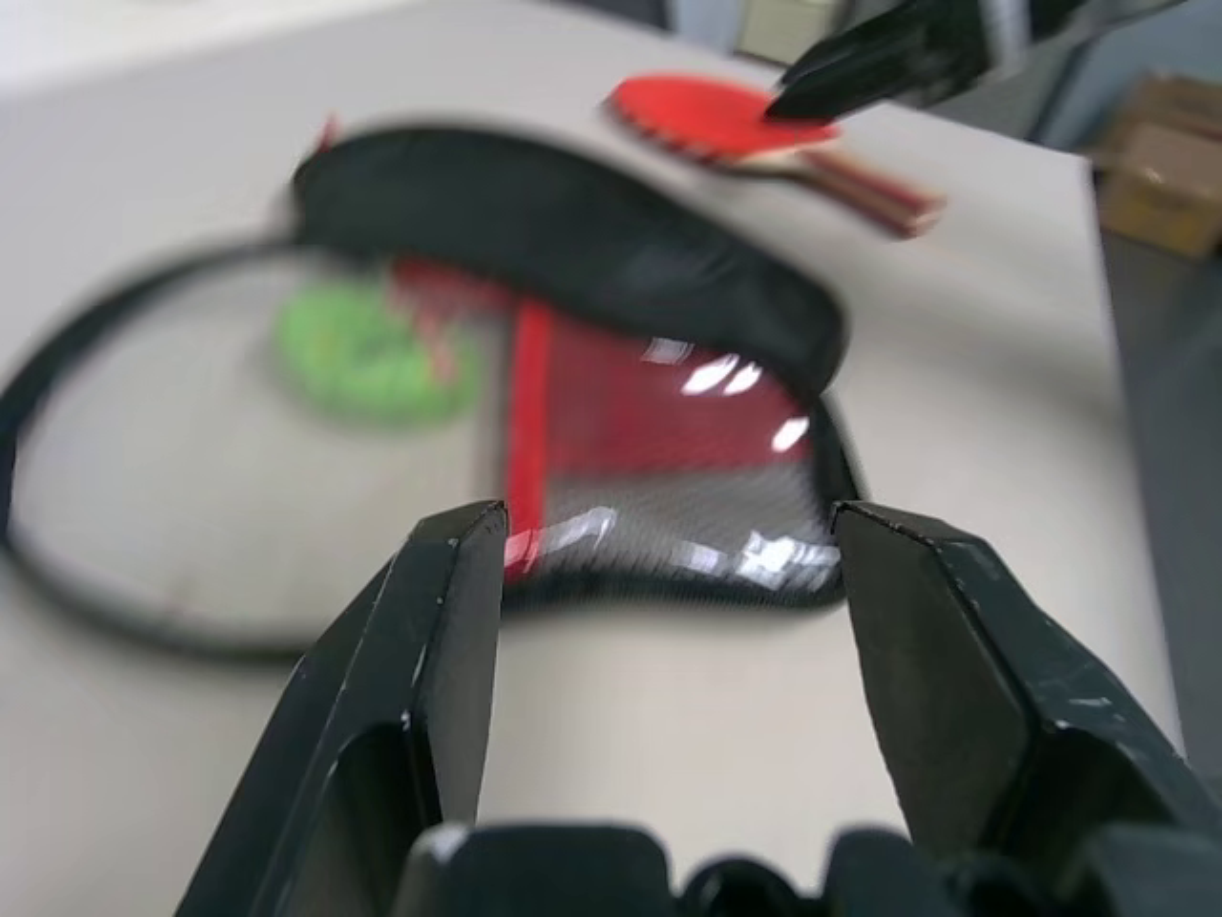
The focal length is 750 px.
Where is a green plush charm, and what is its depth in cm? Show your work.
Position in the image: (367, 362)
Endpoints: (286, 308), (456, 410)
Size in pixels = √((456 - 286)² + (410 - 308)²) = 198 px
Physical size ≈ 7.0 cm
Distance from the camera = focal length · physical size / size in pixels = 750 · 7.0 / 198 = 26.5 cm
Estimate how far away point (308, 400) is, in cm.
25.2
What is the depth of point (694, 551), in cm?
22.8
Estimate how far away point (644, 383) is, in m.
0.276
